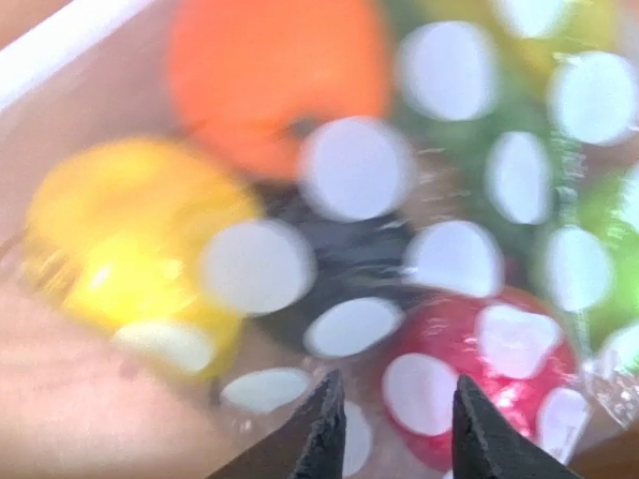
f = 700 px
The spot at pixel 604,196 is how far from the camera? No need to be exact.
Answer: 228 millimetres.
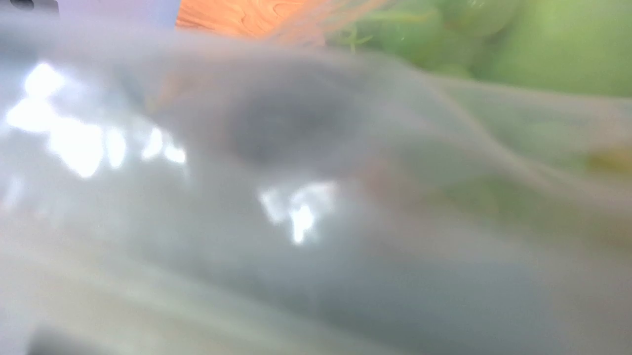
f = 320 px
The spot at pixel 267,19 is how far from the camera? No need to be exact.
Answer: 333 millimetres.
